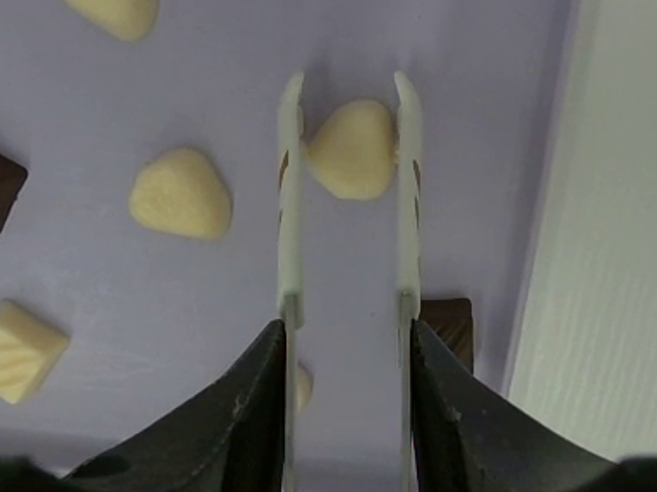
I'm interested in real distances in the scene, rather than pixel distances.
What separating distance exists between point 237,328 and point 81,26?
0.116 metres

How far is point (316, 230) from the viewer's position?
0.237m

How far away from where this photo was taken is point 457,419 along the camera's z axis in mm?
90

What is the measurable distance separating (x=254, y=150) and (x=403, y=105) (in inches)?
2.08

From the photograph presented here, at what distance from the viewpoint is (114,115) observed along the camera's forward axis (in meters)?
0.229

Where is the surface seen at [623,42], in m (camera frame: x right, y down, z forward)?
(0.100, -0.069, 0.222)

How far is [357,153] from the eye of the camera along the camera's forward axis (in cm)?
21.8

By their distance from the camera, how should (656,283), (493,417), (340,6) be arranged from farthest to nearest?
(656,283) → (340,6) → (493,417)

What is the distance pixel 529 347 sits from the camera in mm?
248

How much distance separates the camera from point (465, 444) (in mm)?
80

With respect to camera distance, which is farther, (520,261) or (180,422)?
(520,261)

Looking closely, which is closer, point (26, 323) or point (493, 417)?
point (493, 417)

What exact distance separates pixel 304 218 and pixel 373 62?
0.058m

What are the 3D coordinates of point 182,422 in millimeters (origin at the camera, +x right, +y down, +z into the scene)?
(-20, 24, 92)

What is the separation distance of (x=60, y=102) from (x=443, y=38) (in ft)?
0.427

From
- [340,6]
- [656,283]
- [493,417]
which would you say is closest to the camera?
[493,417]

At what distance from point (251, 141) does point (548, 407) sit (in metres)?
0.149

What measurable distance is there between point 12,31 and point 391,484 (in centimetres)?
21.1

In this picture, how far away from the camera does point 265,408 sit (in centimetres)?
10.4

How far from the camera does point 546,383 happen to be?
0.824 feet

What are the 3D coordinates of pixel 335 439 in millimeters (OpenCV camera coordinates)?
(3, 74, 255)

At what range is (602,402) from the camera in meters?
0.253
